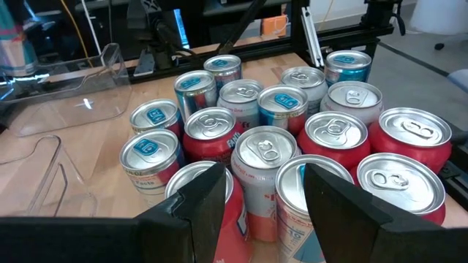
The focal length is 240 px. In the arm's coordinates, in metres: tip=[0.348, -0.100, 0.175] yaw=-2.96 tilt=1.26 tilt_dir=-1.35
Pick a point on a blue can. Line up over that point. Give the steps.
Blue can: at (346, 62)
Going straight down, the gripper lands at: (264, 239)
Gap right in the image: about 0.123 m
Gap up in the image: about 0.210 m
Image right, in the arm's axes = (cos(yaw), sin(yaw)) = (cos(-2.96), sin(-2.96)) = (-0.984, -0.181)
Image up, in the arm's axes = (-sin(yaw), cos(yaw)) = (0.181, -0.984)
Move = gap right * image right + gap up * image up = 0.123 * (-0.984, -0.181) + 0.210 * (0.181, -0.984) = (-0.083, -0.229) m
Goal = tip + move = (0.348, -0.100) + (-0.083, -0.229) = (0.265, -0.329) m
Distance to move = sqrt((-0.083)^2 + (-0.229)^2) = 0.244 m
Lined up before the move (within 0.02 m)? 0.244 >= 0.02, so no
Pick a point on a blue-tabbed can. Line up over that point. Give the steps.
Blue-tabbed can: at (223, 65)
Going straight down, the gripper lands at: (264, 239)
Gap right in the image: about -0.032 m
Gap up in the image: about 0.235 m
Image right, in the arm's axes = (cos(yaw), sin(yaw)) = (cos(-2.96), sin(-2.96)) = (-0.984, -0.181)
Image up, in the arm's axes = (-sin(yaw), cos(yaw)) = (0.181, -0.984)
Move = gap right * image right + gap up * image up = -0.032 * (-0.984, -0.181) + 0.235 * (0.181, -0.984) = (0.074, -0.225) m
Goal = tip + move = (0.348, -0.100) + (0.074, -0.225) = (0.422, -0.325) m
Distance to move = sqrt(0.074^2 + (-0.225)^2) = 0.237 m
Lined up before the move (within 0.02 m)? 0.237 >= 0.02, so no
